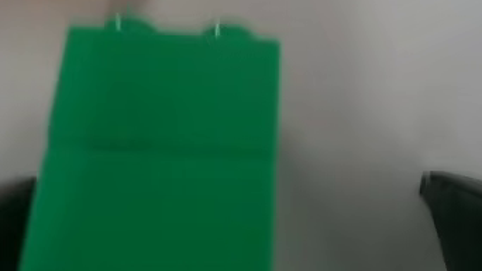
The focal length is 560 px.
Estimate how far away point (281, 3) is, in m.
0.114
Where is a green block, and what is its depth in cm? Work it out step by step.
Position in the image: (152, 218)
Edge pixels: (45, 159), (273, 173)
Apparent size = √((273 − 45)² + (173 − 159)²) = 228 px
Physical size ≈ 3.2 cm
Depth = focal length × physical size ÷ apparent size = 560 × 3.2 ÷ 228 = 7.9 cm
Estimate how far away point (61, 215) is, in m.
0.075
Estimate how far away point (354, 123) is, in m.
0.107
